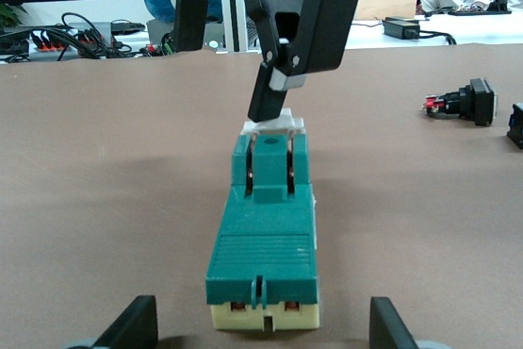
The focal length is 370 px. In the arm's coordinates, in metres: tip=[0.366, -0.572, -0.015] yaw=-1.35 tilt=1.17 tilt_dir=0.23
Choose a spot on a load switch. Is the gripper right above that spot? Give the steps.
Load switch: pixel (263, 241)
Where the gripper would land: (262, 317)
Offset right in the image ≈ 0.002 m
Offset up in the image ≈ 0.010 m
Image right, in the arm's axes = (cos(yaw), sin(yaw)) = (cos(-1.35), sin(-1.35)) = (0.219, -0.976)
Image up, in the arm's axes = (-sin(yaw), cos(yaw)) = (0.976, 0.219)
Move = offset right · image right + offset up · image up = 0.002 · (0.219, -0.976) + 0.010 · (0.976, 0.219) = (0.010, 0.000) m
Goal = tip + move = (0.366, -0.572) + (0.010, 0.000) = (0.376, -0.572) m
Length of the move = √(0.010² + 0.000²) = 0.010 m
Lined up (within 0.02 m)? 0.010 < 0.02, so yes
